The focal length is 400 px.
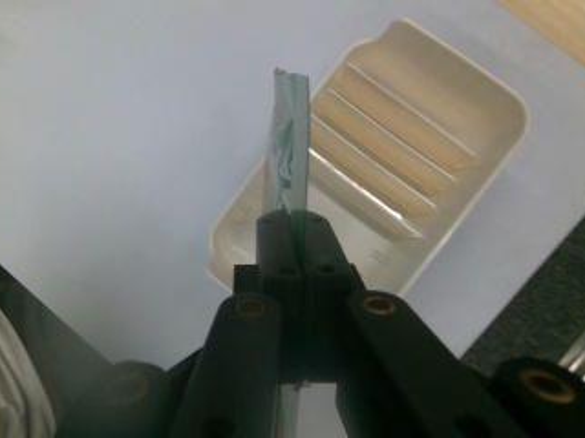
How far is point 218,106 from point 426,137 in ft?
0.63

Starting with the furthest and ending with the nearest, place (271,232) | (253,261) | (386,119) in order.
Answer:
1. (253,261)
2. (386,119)
3. (271,232)

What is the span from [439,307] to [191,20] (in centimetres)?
36.5

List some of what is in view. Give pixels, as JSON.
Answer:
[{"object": "packet", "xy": [287, 137]}]

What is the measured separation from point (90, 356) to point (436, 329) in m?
0.41

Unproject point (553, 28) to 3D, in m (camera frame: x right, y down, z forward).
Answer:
(0.241, -0.178, 0.394)

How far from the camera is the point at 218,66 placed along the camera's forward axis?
0.38 meters

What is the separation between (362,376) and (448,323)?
357 mm

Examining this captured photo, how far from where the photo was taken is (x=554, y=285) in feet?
3.97

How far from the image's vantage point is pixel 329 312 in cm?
8.5

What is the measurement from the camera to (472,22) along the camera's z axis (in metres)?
0.39

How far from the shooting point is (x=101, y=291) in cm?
38.1

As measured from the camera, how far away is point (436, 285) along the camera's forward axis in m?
0.39

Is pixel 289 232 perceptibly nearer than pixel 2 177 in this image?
Yes

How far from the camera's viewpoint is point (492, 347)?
1.21 m

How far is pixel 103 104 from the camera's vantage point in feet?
1.24

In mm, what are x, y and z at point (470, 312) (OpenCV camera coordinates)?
(167, 89, 392)

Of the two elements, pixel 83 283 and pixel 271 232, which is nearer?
pixel 271 232
